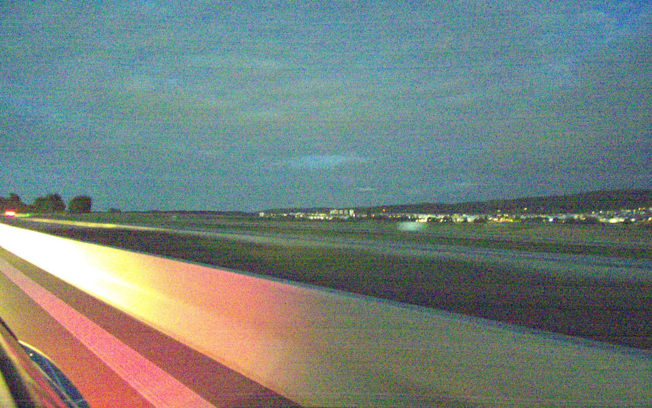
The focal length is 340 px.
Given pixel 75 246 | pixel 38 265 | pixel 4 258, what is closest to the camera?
pixel 75 246

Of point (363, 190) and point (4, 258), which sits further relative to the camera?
point (363, 190)

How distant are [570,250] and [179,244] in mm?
18349

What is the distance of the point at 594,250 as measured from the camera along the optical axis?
16.5m

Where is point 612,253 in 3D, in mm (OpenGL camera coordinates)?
(13690, -2304, -15915)

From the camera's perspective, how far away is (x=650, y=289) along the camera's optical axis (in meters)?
3.07

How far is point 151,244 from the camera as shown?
25.2 feet

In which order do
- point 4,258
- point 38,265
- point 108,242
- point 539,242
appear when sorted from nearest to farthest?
point 108,242, point 38,265, point 4,258, point 539,242

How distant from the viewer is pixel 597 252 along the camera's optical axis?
16317 millimetres

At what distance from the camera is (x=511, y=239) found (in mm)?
18962

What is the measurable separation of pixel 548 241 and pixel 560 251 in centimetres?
72

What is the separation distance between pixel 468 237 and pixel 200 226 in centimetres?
3148

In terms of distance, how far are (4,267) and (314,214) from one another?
9571 millimetres

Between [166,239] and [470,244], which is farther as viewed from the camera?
[470,244]

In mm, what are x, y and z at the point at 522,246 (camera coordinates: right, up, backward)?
(10963, -2320, -18466)

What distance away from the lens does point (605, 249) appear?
639 inches

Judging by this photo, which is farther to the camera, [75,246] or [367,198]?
[367,198]

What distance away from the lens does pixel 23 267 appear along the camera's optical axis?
886 centimetres

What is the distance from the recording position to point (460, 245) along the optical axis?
67.6 feet

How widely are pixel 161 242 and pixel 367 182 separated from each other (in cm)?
2181

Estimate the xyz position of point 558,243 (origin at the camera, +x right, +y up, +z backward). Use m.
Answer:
(12.28, -2.06, -17.53)

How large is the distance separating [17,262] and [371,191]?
2297 cm

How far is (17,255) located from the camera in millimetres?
10975
